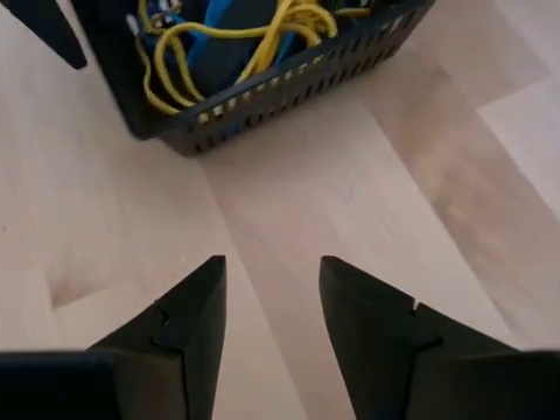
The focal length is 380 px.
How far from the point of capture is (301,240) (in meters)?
0.186

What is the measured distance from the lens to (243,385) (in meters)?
0.165

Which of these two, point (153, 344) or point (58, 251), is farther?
point (58, 251)

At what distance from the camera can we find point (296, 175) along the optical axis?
0.197m

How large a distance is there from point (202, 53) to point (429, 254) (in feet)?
0.471

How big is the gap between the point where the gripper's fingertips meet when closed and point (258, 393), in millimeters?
82

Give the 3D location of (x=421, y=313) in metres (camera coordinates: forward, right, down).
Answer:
(0.075, 0.027, 0.020)

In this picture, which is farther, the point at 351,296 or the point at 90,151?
the point at 90,151

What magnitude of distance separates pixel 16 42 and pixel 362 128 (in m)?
0.227

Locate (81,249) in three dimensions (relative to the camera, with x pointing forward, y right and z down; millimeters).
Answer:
(185, -102, 20)

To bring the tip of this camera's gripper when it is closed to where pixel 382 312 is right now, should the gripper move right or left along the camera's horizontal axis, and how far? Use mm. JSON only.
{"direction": "right", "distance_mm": 20}

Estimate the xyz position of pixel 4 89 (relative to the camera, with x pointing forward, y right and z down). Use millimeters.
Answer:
(219, -172, -76)

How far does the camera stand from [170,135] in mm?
158

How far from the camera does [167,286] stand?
17.9 cm

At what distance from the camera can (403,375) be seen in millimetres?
67

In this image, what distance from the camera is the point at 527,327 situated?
172mm

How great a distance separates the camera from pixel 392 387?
0.070m

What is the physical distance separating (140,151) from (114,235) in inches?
1.91

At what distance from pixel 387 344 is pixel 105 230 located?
161mm

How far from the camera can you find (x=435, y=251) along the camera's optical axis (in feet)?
0.602

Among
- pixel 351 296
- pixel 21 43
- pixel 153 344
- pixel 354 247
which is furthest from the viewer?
pixel 21 43

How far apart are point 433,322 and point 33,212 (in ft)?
0.662

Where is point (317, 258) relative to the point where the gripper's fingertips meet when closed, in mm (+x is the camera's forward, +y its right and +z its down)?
(73, 18, 5)

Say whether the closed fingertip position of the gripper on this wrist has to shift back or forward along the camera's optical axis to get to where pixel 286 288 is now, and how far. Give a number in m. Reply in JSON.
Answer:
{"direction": "forward", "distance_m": 0.068}

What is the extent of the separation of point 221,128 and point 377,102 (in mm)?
88

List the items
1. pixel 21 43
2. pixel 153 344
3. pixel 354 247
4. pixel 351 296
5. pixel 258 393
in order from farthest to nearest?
1. pixel 21 43
2. pixel 354 247
3. pixel 258 393
4. pixel 351 296
5. pixel 153 344

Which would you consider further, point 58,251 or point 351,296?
point 58,251
